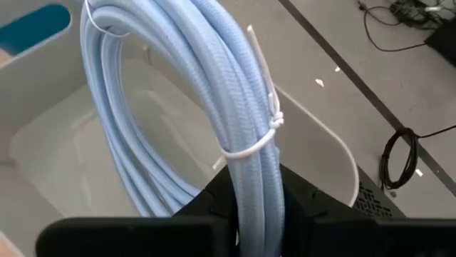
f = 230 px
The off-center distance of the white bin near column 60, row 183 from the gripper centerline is 130 mm to the left.
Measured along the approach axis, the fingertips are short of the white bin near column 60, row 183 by 42 mm.
